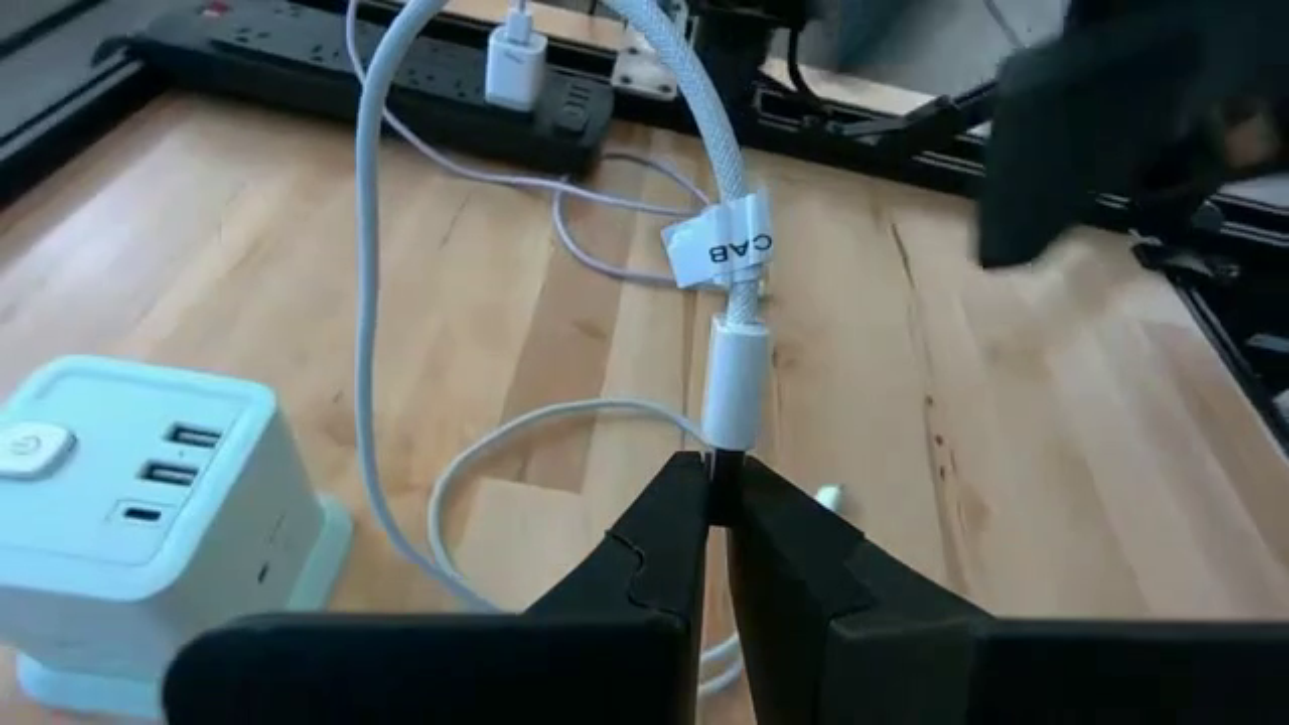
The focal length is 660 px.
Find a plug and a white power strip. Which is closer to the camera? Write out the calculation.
Plug: at (516, 43), depth ≈ 38.5 cm
White power strip: at (172, 534), depth ≈ 15.8 cm
Comparison: 15.8 < 38.5
Answer: white power strip
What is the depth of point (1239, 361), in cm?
43.5
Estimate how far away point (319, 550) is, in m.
0.234
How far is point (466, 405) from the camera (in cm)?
30.2
